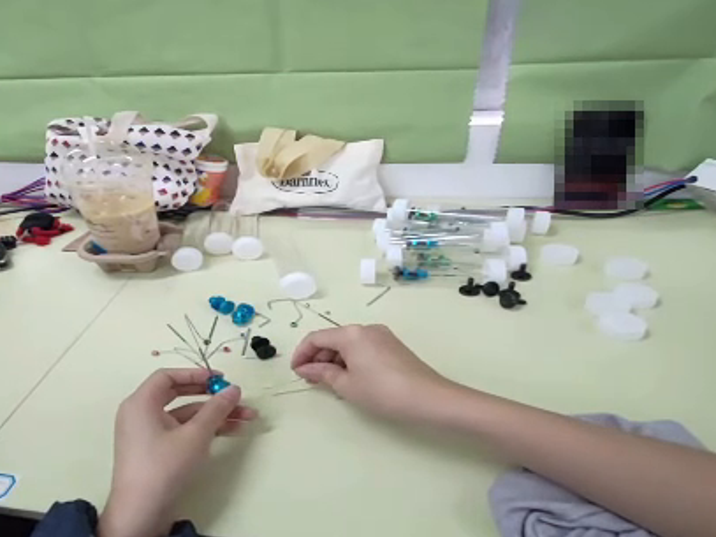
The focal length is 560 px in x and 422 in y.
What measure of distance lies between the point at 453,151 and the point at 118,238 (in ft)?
1.471

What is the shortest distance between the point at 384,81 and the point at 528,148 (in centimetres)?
21.6

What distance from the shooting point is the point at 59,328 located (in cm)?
50.2

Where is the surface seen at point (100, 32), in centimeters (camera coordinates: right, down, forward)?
(-32.4, -39.5, 64.6)

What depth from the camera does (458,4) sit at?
0.636 meters

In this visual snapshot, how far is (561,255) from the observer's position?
644mm

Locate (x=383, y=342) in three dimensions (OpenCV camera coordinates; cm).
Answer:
(1.5, 6.5, 38.6)

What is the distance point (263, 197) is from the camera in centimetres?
73.5

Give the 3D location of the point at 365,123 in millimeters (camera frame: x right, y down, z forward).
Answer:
(7, -250, 732)

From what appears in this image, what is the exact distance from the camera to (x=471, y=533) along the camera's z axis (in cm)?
33.6

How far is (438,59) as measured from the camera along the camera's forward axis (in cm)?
67.0

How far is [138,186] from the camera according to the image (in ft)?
1.898

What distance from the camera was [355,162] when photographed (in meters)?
0.721

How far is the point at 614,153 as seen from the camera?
744 millimetres
